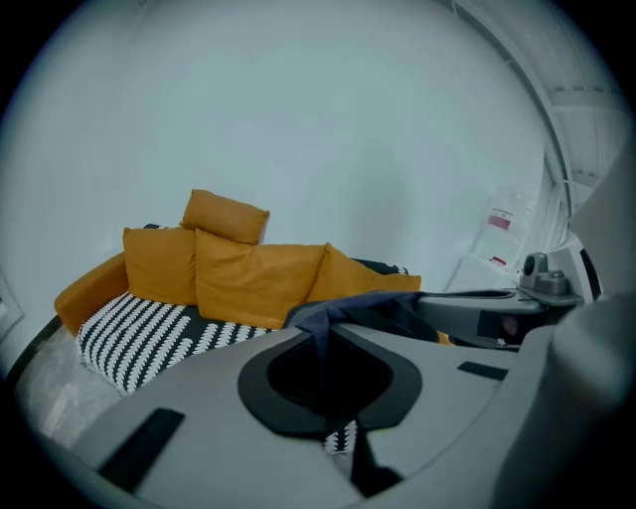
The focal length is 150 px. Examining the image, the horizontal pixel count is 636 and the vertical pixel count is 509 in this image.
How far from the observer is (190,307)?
0.534m

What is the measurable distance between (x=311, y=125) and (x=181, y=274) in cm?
81.2

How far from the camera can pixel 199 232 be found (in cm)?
48.9

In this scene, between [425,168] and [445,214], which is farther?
[445,214]

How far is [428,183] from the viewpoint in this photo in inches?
24.00

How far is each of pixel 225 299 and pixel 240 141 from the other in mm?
636

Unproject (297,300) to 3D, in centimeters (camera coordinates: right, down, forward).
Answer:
(-7.3, 18.9, 55.4)

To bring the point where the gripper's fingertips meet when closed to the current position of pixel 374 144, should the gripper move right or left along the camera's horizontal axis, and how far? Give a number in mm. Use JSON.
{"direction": "right", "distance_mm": 237}

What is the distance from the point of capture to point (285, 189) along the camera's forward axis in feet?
1.955

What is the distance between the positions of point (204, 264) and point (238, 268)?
0.134m

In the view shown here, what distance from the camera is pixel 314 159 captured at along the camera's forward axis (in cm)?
55.6

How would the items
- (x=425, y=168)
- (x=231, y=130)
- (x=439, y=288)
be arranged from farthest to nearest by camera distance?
(x=439, y=288), (x=425, y=168), (x=231, y=130)

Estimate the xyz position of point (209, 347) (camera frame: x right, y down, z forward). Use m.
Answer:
(-0.390, 0.349, 0.420)

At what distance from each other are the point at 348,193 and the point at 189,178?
28.81 inches

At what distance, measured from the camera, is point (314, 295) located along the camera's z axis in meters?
0.537

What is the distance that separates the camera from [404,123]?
497 millimetres

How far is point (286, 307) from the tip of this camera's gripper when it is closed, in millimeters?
485

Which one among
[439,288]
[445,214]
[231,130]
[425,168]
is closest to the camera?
[231,130]

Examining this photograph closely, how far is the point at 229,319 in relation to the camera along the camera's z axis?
0.531 metres

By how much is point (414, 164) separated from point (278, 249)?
723mm

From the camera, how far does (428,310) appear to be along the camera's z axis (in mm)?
118

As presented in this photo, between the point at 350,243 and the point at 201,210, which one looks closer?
the point at 201,210

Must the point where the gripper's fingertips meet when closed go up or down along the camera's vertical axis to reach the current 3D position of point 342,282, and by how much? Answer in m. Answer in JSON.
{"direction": "down", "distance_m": 0.056}

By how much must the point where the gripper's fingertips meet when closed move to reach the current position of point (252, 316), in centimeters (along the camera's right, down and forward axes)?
(-25.9, 20.4, 42.8)

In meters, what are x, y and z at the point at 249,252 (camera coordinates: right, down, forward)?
(-0.238, 0.002, 0.509)

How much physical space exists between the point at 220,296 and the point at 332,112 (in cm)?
84.8

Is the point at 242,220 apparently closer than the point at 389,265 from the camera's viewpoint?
Yes
